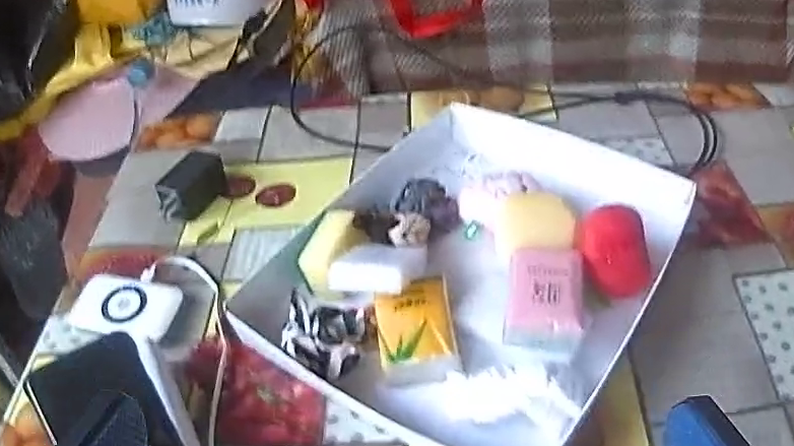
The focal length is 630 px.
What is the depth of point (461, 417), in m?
0.365
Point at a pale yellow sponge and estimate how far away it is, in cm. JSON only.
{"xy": [533, 218], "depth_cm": 45.6}
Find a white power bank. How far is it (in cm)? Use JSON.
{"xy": [128, 308], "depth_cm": 47.4}
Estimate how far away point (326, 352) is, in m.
0.409
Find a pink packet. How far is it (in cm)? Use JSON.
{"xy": [545, 295], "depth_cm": 39.8}
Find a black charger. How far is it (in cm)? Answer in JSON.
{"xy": [191, 185], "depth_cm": 56.8}
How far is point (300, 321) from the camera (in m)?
0.418
